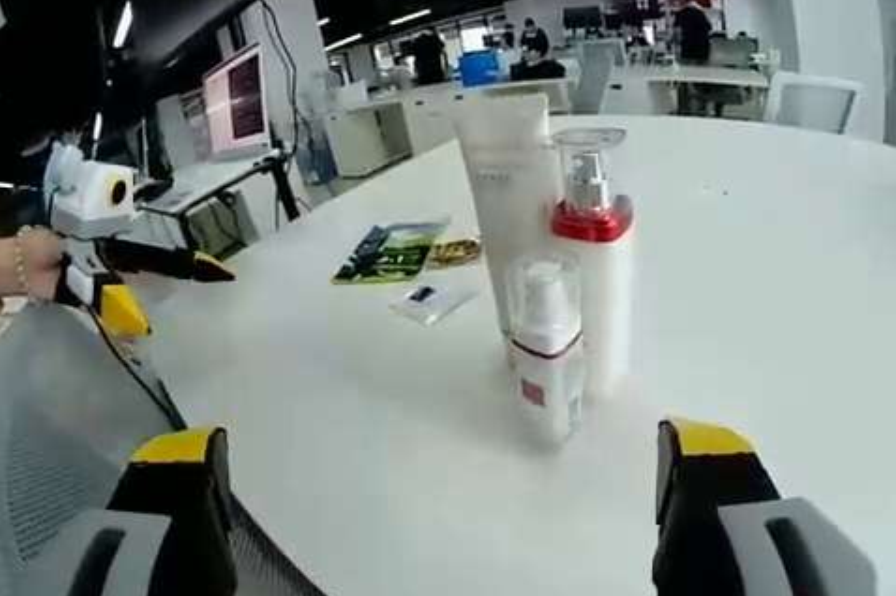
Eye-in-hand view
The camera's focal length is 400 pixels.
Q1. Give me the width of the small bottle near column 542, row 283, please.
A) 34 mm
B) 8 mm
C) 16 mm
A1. A)

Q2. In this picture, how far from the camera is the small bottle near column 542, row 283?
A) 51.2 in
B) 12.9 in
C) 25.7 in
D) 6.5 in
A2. D)

